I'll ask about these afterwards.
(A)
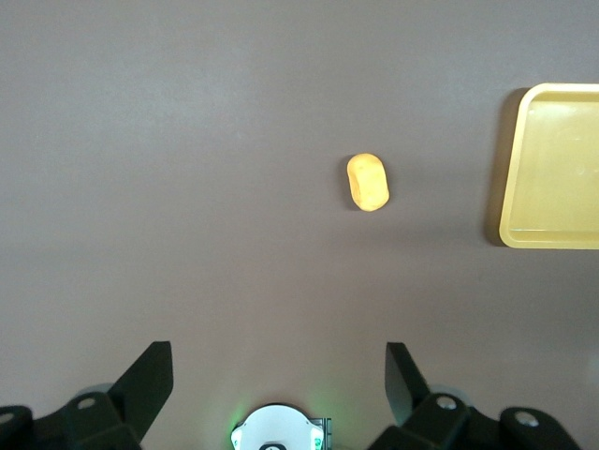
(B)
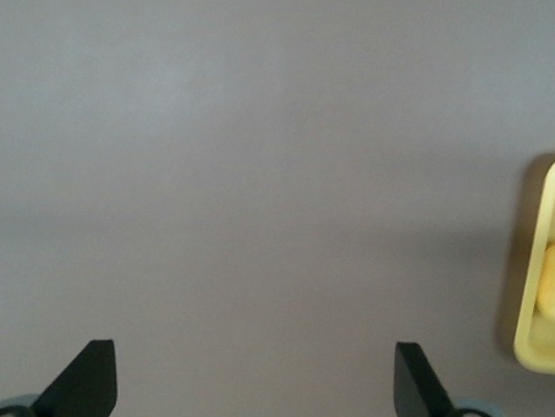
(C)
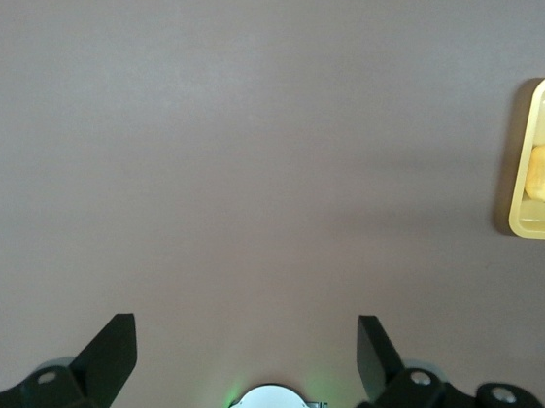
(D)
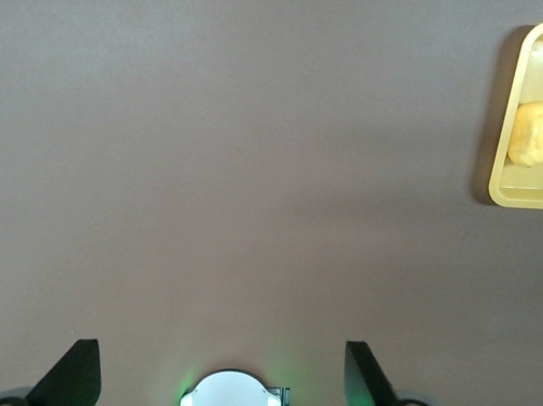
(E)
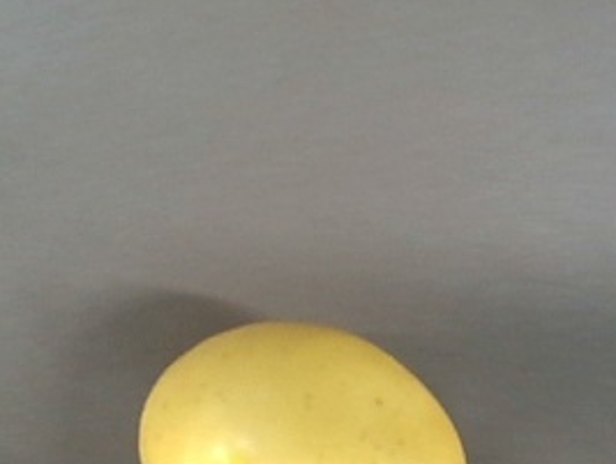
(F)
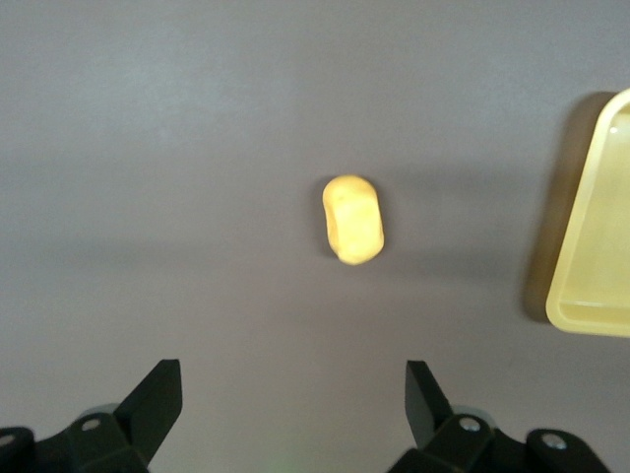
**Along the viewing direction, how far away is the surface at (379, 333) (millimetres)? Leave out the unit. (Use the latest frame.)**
462

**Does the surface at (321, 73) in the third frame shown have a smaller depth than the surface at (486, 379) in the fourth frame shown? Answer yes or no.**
yes

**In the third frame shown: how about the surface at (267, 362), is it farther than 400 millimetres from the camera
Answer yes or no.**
yes

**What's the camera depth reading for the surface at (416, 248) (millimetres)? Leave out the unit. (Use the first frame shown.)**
639

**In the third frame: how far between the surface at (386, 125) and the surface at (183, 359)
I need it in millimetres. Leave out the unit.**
595

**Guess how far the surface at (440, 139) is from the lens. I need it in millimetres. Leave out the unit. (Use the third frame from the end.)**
642

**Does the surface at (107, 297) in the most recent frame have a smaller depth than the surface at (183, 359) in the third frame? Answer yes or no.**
yes

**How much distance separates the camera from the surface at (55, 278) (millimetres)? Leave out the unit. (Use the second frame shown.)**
628

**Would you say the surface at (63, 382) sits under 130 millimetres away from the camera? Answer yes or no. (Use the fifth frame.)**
no

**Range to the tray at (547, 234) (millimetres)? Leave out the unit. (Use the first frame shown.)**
626

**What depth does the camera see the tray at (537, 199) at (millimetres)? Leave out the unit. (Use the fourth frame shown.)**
660

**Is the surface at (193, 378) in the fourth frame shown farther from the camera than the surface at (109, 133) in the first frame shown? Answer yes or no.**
yes

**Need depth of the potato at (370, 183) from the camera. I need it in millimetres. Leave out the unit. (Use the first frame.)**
563

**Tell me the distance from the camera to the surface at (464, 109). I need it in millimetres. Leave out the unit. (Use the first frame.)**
579

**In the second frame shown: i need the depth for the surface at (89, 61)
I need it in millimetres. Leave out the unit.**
572

